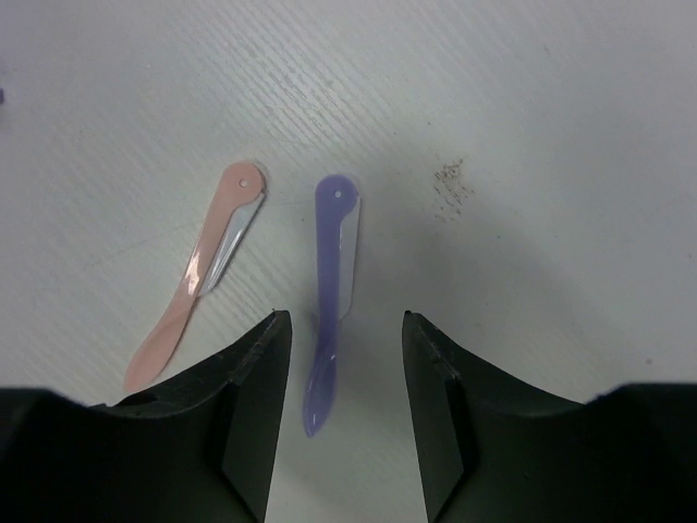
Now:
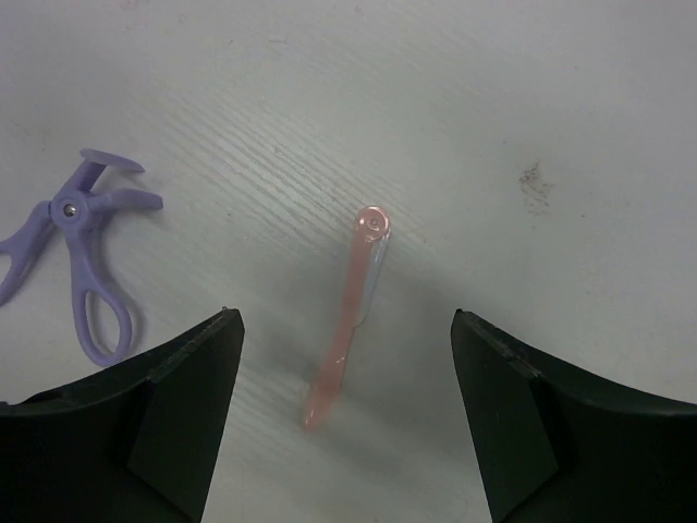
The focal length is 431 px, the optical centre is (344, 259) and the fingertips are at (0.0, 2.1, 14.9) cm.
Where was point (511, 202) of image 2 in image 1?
[430, 200]
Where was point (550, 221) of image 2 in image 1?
[461, 228]
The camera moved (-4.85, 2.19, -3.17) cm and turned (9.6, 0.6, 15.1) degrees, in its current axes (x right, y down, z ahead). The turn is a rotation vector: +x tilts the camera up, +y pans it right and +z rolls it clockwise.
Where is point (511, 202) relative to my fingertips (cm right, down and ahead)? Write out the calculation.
Match in image 1: (430, 200)
Lens distortion: small
With the camera's turn undone = (430, 200) rotated by (-9.6, -0.6, -15.1) degrees = (416, 252)
Disparity in x = 416 - 511 = -95 px
Pixels from centre = 416 - 344 = 72 px
Depth = (focal length × move right - pixels from centre × move ahead) / disparity = (431 × (-4.85) - 72 × (-3.17)) / (-95) = (-2090.35 - (-228.24)) / (-95) = -1862.11 / (-95) = 19.6 cm
Right of the camera = (x - centre x) × depth / focal length = (511 - 344) × 19.6 / 431 = 7.6 cm
Down from the camera = (y - centre y) × depth / focal length = (202 - 259) × 19.6 / 431 = -2.6 cm
Offset = (right, down, depth) - fingertips = (7.6, -2.6, 19.6) - (0.0, 2.1, 14.9) = (7.6, -4.7, 4.7) cm
Between the fingers? no
